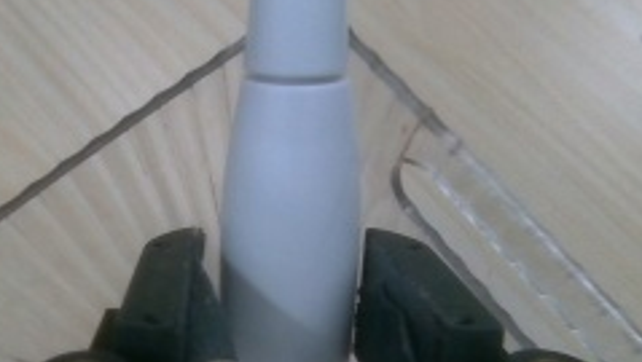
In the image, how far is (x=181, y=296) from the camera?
7.5 centimetres

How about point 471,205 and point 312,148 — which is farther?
point 471,205

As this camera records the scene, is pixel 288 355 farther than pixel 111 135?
No

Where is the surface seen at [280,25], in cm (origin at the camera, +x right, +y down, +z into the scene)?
(-0.6, -2.0, 7.9)

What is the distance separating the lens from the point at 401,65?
23.8 cm

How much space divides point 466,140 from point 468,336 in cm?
16.3

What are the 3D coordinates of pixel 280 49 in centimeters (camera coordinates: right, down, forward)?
(-0.6, -1.7, 8.0)

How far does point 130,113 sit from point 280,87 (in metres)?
0.152

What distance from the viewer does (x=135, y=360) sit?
67mm

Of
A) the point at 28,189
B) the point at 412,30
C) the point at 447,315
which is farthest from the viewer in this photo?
the point at 412,30

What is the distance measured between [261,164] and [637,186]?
18.7 centimetres

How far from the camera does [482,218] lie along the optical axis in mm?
215

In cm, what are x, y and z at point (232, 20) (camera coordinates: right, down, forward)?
(-3.6, -6.5, 24.0)

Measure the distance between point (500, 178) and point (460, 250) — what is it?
0.106 ft

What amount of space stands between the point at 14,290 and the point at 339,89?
154 millimetres

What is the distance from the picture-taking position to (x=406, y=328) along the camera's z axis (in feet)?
0.266

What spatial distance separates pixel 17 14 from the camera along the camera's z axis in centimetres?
23.1

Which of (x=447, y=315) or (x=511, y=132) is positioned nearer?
(x=447, y=315)

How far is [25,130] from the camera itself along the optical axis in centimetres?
20.9

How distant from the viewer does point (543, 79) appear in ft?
0.793

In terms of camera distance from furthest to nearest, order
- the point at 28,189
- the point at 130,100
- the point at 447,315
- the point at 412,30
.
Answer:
the point at 412,30
the point at 130,100
the point at 28,189
the point at 447,315

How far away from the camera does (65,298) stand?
18.4cm

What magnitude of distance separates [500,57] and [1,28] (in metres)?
0.199
